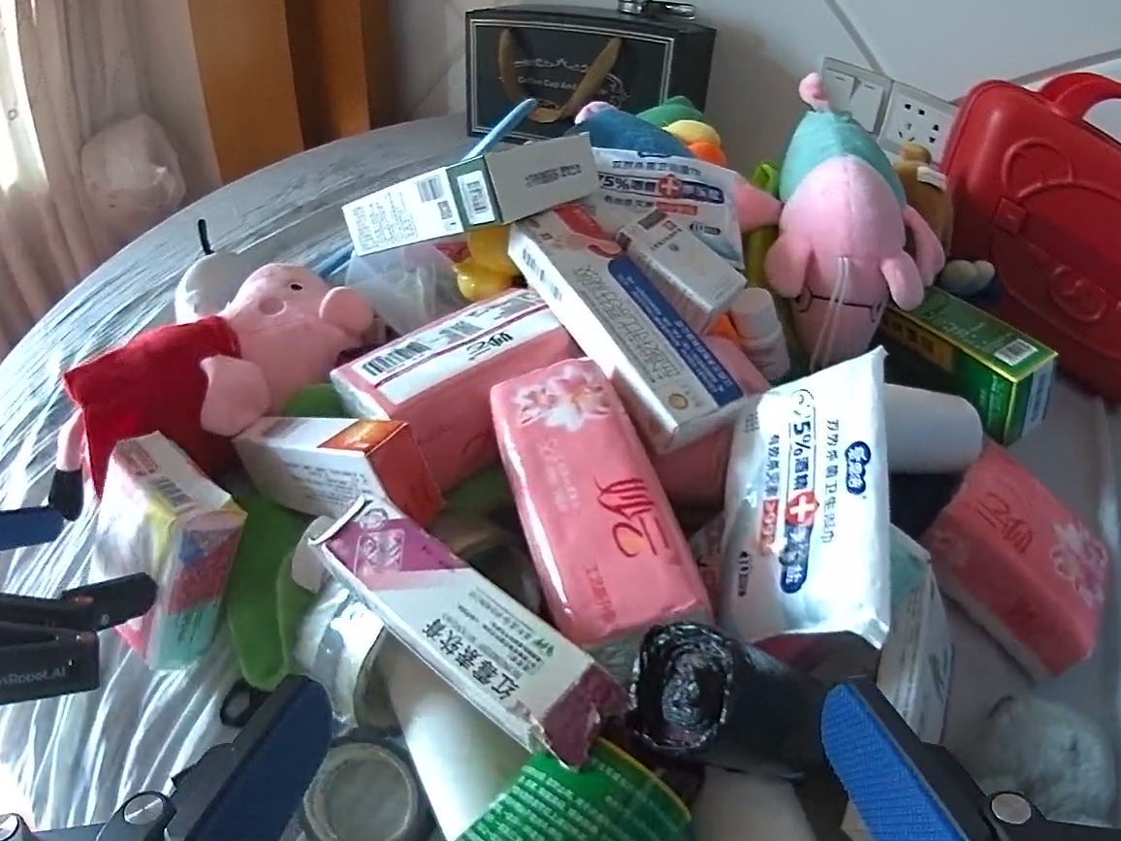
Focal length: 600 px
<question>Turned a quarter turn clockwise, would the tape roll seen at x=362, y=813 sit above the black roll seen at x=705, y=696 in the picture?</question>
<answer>Yes</answer>
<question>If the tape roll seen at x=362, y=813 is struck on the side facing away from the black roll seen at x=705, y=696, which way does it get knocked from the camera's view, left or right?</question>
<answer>Right</answer>
